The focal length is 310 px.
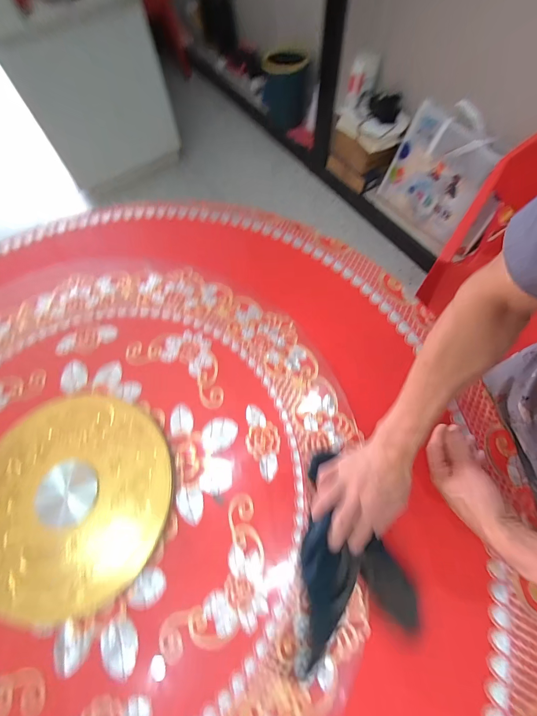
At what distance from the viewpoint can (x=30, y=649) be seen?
0.451 metres

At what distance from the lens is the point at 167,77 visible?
1853mm

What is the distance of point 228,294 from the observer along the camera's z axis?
27.38 inches

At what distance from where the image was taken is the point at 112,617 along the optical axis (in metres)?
0.456

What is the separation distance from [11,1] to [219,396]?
1587 millimetres

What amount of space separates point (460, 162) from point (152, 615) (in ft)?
5.442

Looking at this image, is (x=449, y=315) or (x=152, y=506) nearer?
(x=449, y=315)

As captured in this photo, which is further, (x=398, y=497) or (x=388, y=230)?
(x=388, y=230)

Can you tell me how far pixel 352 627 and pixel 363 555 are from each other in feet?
0.354

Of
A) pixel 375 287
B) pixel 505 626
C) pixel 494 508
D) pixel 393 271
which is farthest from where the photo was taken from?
pixel 393 271

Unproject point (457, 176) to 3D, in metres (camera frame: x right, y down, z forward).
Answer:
(0.771, -0.738, 1.281)

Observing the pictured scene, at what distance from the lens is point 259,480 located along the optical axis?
0.532 m

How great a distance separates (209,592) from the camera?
0.467 m

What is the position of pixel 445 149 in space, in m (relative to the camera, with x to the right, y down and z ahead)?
(0.705, -0.830, 1.254)

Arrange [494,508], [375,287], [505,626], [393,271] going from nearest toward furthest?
1. [494,508]
2. [505,626]
3. [375,287]
4. [393,271]

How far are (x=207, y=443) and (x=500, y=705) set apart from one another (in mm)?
526

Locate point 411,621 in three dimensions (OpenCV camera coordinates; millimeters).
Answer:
(190, 348, 416)

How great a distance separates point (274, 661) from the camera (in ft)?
1.413

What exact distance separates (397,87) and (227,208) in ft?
3.734

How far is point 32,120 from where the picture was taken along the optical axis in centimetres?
148.1

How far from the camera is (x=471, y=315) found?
0.381 metres

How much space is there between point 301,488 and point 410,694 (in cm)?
28.5
